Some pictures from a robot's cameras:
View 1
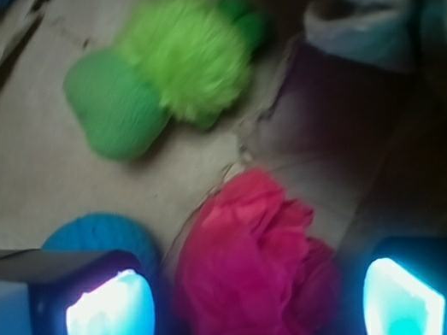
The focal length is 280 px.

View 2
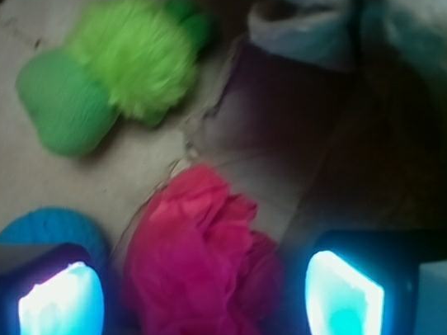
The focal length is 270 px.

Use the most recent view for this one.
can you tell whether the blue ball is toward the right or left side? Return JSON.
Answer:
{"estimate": "left"}
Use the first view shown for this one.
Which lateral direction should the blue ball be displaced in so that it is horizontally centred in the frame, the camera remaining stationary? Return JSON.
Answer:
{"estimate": "right"}
